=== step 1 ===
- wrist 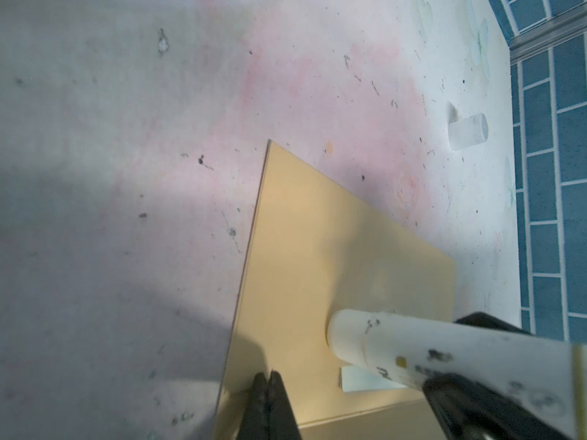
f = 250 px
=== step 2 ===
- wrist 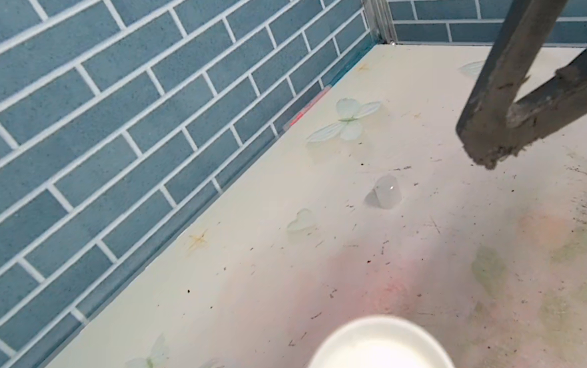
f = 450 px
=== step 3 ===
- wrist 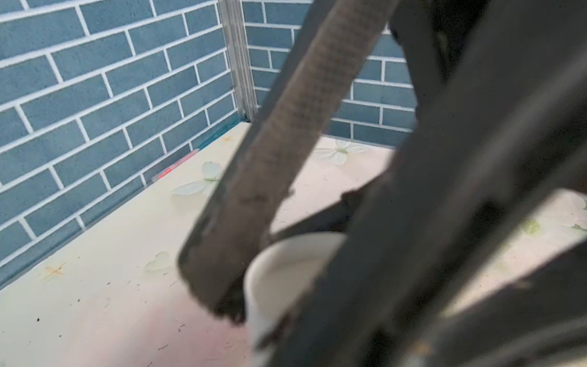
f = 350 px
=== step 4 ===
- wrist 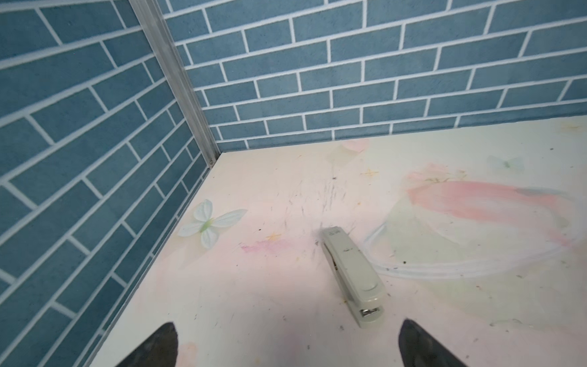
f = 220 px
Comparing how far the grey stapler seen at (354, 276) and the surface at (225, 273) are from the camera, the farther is the surface at (225, 273).
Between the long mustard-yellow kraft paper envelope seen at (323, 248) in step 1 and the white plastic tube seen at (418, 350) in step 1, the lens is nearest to the white plastic tube.
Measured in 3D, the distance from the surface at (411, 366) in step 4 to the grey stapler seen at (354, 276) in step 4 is 0.136 metres.
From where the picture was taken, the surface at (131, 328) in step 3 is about 0.387 metres away.
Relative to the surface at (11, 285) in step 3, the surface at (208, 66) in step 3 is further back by 0.277 metres.
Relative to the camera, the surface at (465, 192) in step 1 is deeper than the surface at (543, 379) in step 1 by 0.226 metres.
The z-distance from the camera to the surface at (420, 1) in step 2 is 0.749 metres.
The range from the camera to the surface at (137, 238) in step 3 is 0.511 metres.
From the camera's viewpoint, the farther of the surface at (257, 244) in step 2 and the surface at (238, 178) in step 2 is the surface at (238, 178) in step 2.
